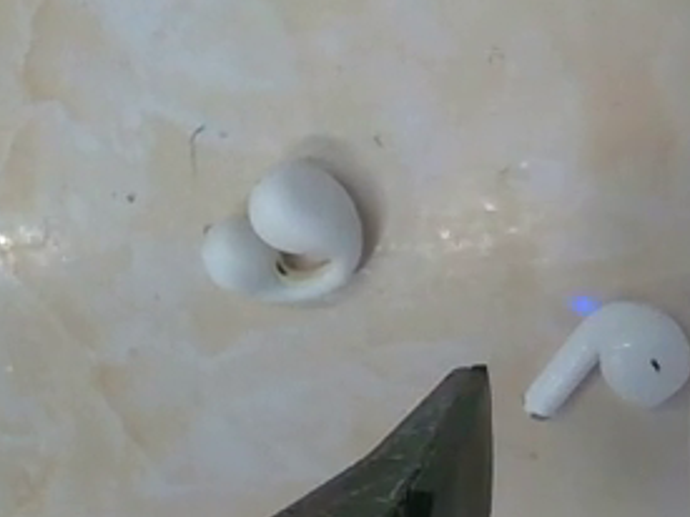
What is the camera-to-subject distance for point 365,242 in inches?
7.62

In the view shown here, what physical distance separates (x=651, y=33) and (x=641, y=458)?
0.075 m

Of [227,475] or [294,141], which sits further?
[227,475]

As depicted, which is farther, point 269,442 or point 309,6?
point 269,442

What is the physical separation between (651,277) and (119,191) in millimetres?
96

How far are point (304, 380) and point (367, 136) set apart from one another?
0.048 metres

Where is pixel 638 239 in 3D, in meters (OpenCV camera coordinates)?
(0.048, -0.003, 0.175)

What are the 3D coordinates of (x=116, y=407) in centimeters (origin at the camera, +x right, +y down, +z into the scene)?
(-4.1, 2.8, 22.5)

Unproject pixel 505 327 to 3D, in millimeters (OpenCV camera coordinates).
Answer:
(28, 12, 189)

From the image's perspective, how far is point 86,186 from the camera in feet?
0.692

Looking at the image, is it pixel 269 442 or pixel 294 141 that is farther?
pixel 269 442

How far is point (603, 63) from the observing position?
0.551 feet

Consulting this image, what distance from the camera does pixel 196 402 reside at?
0.218 meters

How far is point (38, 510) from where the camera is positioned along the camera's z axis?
240mm

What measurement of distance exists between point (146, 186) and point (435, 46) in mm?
60

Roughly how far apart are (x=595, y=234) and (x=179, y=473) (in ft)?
0.318

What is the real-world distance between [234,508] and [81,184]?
0.068 meters

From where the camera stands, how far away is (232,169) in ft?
0.652

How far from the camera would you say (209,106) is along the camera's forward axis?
0.197 meters

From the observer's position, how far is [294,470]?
215mm

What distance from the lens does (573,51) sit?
16.9 centimetres
